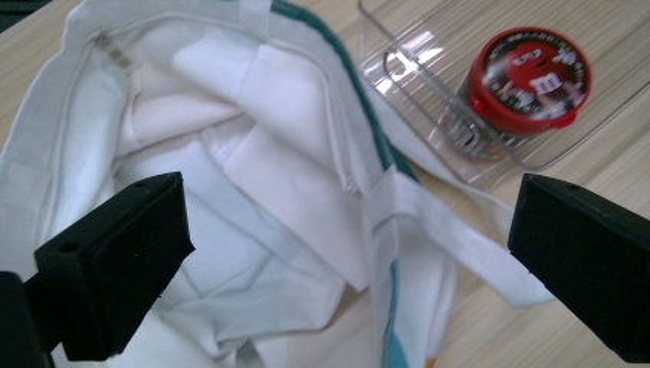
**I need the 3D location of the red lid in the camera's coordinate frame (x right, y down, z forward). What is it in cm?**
(11.9, -6.2, 19.0)

